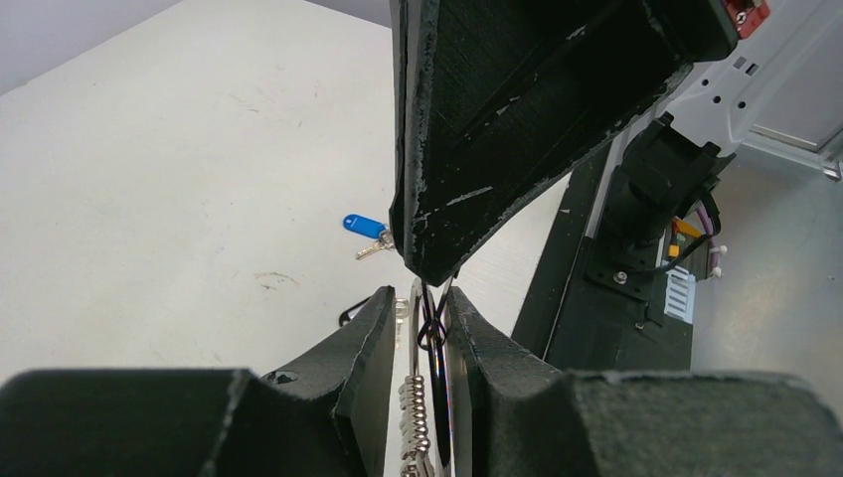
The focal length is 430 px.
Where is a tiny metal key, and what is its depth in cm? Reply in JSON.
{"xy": [382, 243], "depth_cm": 46.0}
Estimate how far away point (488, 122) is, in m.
0.10
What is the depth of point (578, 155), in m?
0.11
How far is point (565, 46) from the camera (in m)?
0.10
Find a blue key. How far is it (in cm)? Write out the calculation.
Location: (358, 224)
Endpoints: (344, 220), (381, 232)
Size in pixels = √((381 - 344)² + (232 - 220)²) = 39 px
Actual size ≈ 4.3 cm
Depth = focal length · actual size / size in pixels = 430 · 4.3 / 39 = 47.4 cm
